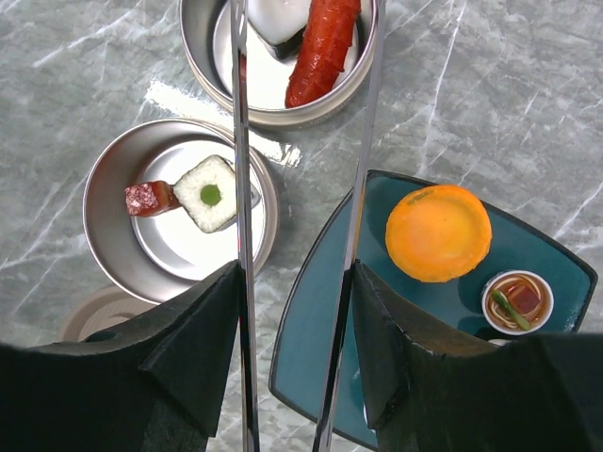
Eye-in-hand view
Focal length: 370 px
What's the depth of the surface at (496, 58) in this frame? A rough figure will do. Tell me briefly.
Approximately 0.25 metres.
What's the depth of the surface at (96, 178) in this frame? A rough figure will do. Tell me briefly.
Approximately 0.22 metres.
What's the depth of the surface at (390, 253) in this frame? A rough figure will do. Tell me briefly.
Approximately 0.23 metres.
